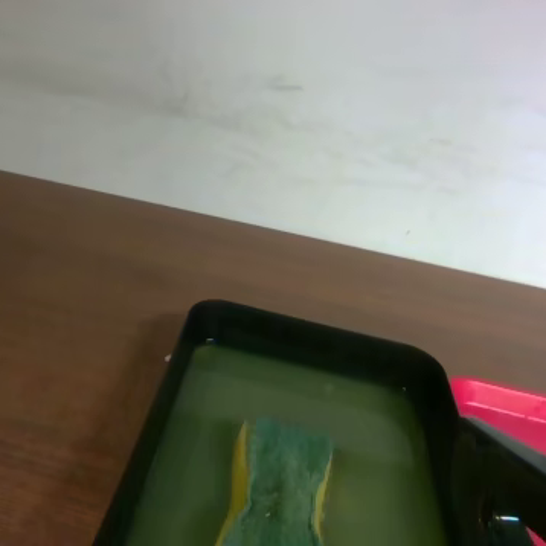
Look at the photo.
Q1. What's the approach distance from the fingertips to the sponge? Tell me briefly.
A1. 132 mm in the pointing direction.

Q2. How far do I shift left or right to line up with the sponge? Tell me briefly.
A2. Just about 43 mm to the right.

Q3. The sponge: does the gripper go up or down in its camera picture to point straight at it? Tell me briefly.
A3. Down, in the image.

